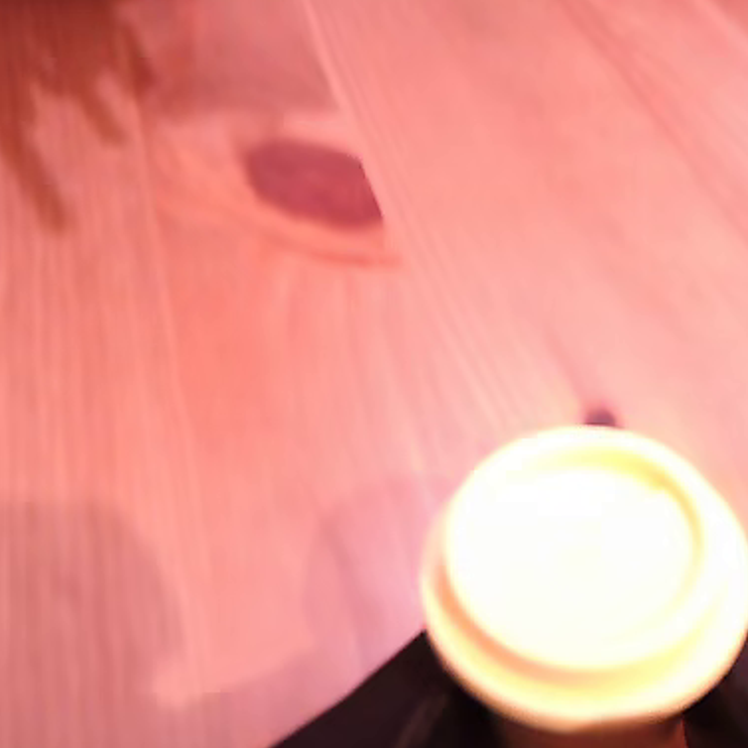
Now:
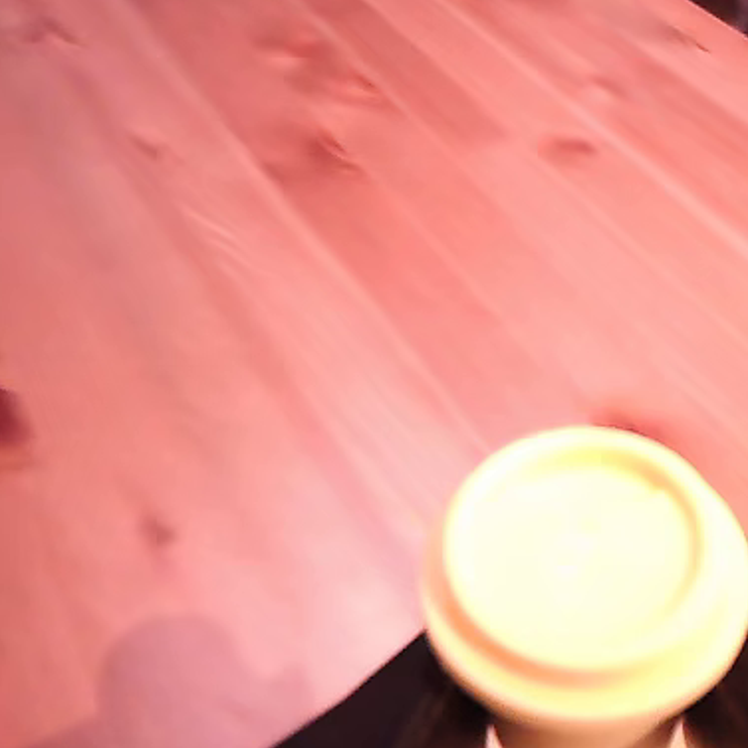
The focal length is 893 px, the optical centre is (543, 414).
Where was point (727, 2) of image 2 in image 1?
out of view
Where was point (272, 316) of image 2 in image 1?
[717, 136]
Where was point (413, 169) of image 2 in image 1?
out of view
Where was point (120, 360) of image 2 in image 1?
[507, 147]
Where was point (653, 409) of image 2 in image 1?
out of view
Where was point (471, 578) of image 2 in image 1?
moved
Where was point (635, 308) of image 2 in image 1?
out of view
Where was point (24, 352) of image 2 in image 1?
[371, 109]
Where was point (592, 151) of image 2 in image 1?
out of view
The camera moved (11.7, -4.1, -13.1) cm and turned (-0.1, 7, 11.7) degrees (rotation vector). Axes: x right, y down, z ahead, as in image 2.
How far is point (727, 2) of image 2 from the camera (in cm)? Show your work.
Same point in image 1: out of view, so can't triangulate
Depth ≈ 223.6 cm
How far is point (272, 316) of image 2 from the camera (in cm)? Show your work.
Same point in image 1: (717, 136)
Lens distortion: small
With the camera's turn undone = (717, 136) rotated by (0.1, -7, -11.7) degrees = (548, 120)
Disparity in x = 548 - 272 = 276 px
Pixels from centre = 548 - 543 = 5 px
Depth = (focal length · move right - pixels from centre · move ahead) / disparity = (893 · 11.7 - 5 · (-13.1)) / 276 = (10448.1 - (-65.5)) / 276 = 10513.6 / 276 = 38.1 cm
